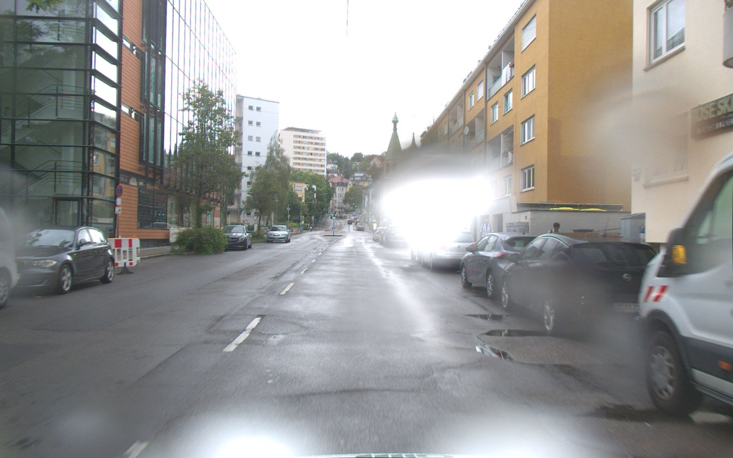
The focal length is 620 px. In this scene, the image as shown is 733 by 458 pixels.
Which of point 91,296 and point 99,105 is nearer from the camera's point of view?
point 91,296

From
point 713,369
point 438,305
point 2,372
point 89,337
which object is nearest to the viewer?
point 713,369

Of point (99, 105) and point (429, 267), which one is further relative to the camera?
point (99, 105)

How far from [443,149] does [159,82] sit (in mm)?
42834

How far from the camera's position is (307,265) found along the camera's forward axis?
69.7 ft

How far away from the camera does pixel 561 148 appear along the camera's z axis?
110 feet

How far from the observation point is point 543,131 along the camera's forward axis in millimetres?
34431

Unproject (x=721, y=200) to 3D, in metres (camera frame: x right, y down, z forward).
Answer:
(2.82, -0.19, 4.98)

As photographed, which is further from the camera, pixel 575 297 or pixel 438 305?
pixel 438 305

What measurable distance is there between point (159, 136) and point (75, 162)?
656 cm

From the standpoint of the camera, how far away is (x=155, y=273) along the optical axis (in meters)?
17.1

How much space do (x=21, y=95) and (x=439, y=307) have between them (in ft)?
86.8

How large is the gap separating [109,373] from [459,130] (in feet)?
188

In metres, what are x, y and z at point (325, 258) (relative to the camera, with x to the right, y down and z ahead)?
(-1.88, 1.30, 24.86)

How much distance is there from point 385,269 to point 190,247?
1423 cm

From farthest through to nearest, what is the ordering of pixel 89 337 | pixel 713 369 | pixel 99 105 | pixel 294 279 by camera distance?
pixel 99 105
pixel 294 279
pixel 89 337
pixel 713 369

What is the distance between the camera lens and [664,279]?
5.55 m

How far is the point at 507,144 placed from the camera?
147 feet

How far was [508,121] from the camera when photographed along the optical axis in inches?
1679

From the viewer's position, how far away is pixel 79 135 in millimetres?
29491

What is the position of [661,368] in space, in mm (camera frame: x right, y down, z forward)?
(2572, 1212, 5484)

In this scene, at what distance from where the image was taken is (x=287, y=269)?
19405mm

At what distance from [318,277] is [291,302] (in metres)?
5.35
